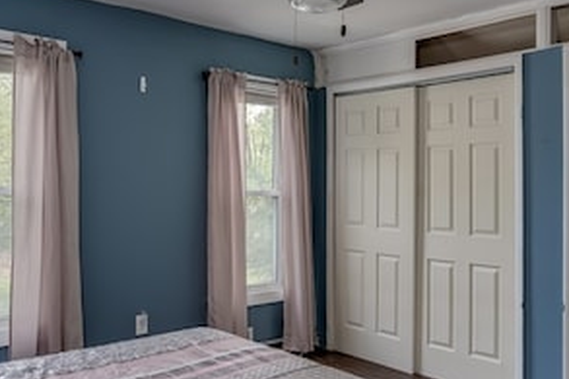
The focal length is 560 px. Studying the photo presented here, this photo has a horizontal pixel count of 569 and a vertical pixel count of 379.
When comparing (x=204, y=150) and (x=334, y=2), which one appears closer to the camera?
(x=334, y=2)

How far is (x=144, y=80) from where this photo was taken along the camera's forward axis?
3736 mm

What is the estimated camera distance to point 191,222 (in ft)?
12.9

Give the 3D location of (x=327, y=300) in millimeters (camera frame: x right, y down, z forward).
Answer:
(366, 946, 4725)

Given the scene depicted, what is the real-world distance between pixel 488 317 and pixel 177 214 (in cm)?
221

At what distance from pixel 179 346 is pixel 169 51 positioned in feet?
7.07

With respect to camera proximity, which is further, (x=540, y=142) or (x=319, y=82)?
(x=319, y=82)

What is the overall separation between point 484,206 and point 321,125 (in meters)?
1.60

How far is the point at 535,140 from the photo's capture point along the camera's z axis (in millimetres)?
3480

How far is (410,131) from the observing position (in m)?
4.14

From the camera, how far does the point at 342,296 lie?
4651 mm

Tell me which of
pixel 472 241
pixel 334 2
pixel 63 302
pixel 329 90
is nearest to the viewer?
pixel 334 2

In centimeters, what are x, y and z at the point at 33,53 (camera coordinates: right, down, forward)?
(-140, -76, 319)

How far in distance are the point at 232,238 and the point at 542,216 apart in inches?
81.1

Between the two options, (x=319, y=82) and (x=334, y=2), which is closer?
(x=334, y=2)

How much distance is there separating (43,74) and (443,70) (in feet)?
8.47

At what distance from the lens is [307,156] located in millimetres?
4614

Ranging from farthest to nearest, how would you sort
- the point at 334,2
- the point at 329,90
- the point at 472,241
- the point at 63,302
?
the point at 329,90
the point at 472,241
the point at 63,302
the point at 334,2

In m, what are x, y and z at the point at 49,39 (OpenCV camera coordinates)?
(-1.35, -0.86, 3.27)

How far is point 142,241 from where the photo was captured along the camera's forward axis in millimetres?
3696

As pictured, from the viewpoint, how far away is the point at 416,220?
13.6 feet

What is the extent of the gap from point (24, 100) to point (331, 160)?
2.42m

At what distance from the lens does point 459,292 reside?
389 cm
